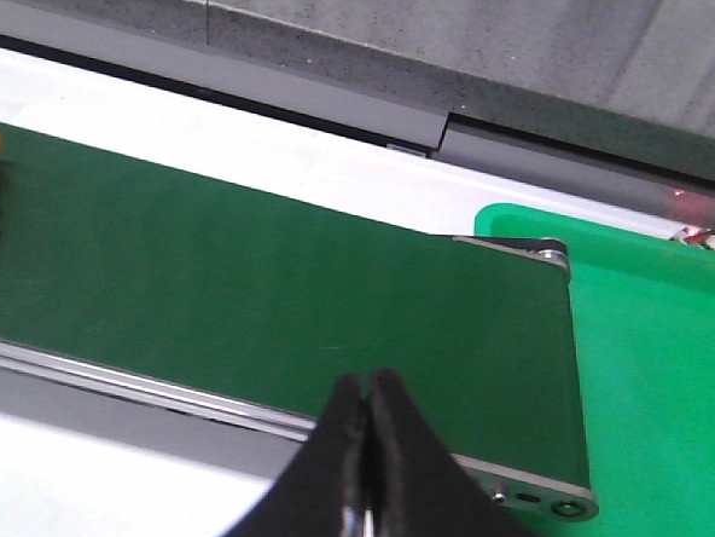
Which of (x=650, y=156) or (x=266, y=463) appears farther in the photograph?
(x=650, y=156)

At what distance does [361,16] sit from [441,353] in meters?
0.335

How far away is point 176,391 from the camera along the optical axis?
276 mm

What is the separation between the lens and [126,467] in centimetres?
31.2

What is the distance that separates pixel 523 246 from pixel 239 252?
0.185 metres

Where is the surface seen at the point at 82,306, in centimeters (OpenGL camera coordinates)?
(-13.5, -1.9, -29.5)

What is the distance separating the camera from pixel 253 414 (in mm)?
277

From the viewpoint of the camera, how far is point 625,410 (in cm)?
39.3

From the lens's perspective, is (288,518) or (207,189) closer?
(288,518)

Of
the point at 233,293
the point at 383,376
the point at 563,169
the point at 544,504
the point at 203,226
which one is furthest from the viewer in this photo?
the point at 563,169

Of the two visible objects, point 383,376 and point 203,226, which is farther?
point 203,226

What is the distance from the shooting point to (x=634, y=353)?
16.92 inches

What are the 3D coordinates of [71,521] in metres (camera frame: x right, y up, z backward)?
(-0.136, -0.120, -0.289)

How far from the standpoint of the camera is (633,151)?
50.5 centimetres

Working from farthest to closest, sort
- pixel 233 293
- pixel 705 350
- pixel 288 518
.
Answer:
1. pixel 705 350
2. pixel 233 293
3. pixel 288 518

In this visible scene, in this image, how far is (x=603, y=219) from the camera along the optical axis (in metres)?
0.537

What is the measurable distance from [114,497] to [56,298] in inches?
4.03

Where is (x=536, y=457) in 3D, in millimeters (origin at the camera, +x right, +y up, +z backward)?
(84, -89, -283)

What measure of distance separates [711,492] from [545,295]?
0.155 metres

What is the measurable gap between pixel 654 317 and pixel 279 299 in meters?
0.304

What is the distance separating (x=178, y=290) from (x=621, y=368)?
0.993 feet

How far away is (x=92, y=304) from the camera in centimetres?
29.8

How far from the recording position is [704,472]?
14.63 inches
